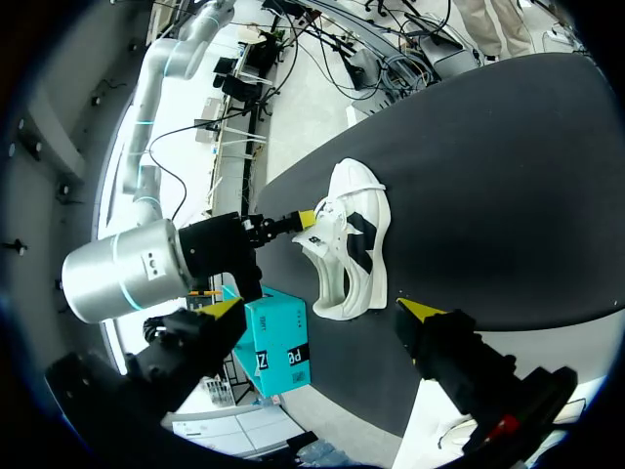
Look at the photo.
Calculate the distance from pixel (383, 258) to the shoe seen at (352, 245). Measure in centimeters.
Straight line: 8.0 centimeters.
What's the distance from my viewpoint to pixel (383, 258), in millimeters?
It's roughly 351 millimeters from the lens.
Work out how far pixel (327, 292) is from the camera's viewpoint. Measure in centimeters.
About 34.2 centimeters.
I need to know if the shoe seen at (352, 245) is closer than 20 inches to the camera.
Yes
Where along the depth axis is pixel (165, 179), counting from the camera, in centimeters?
Estimated at 258.0 centimeters.
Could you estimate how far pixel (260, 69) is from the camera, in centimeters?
Its depth is about 346.2 centimeters.
